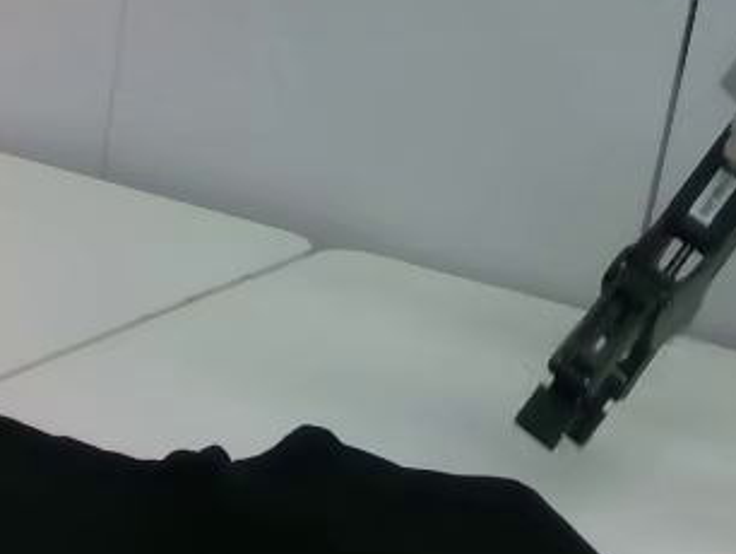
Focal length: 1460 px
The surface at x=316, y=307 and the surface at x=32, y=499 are 28.8 cm apart.
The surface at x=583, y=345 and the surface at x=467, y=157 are 36.1 cm apart.
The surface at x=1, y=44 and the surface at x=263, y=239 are 23.9 cm apart.
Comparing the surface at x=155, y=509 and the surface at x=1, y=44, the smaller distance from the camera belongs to the surface at x=155, y=509.
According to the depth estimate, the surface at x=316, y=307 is 78.3 cm from the camera.
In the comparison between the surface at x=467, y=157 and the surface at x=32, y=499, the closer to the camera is the surface at x=32, y=499.
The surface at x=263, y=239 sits 89.4 cm from the camera.
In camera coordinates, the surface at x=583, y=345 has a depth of 53.4 cm.
